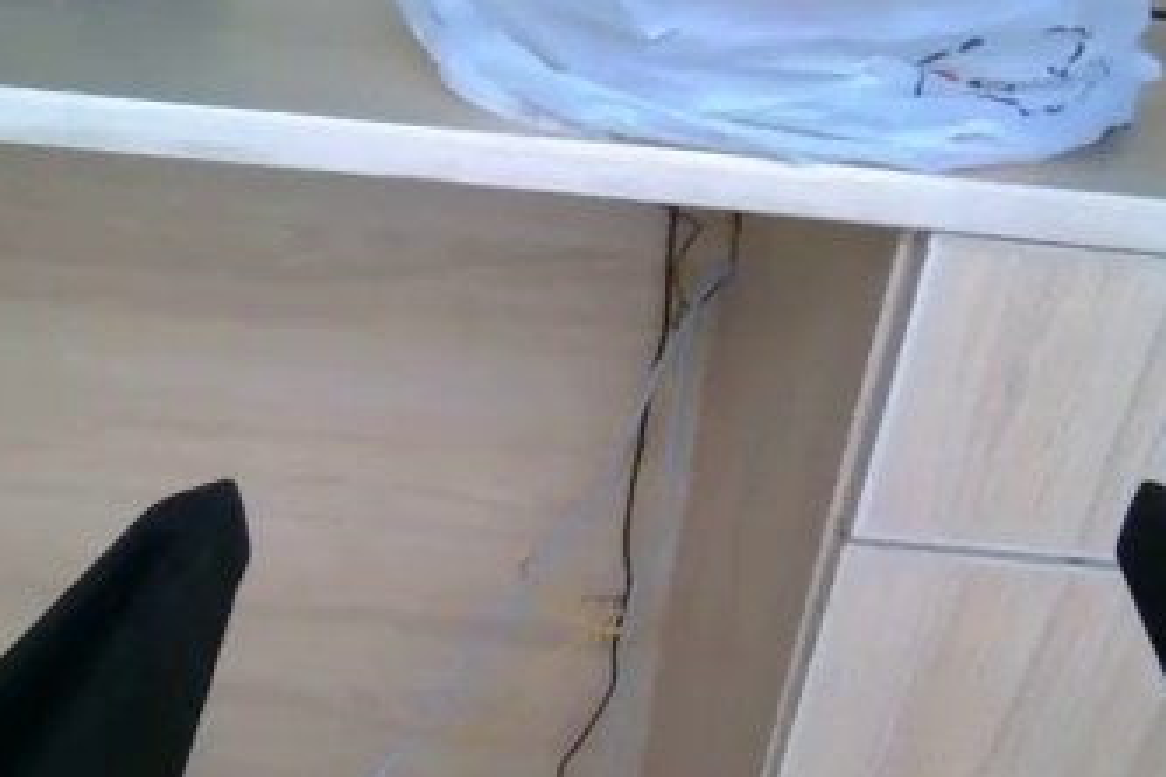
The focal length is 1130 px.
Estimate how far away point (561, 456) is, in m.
0.942
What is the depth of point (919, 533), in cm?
45.2
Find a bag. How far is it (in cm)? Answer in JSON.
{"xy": [786, 19], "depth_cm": 31.6}
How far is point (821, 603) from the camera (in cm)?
46.8
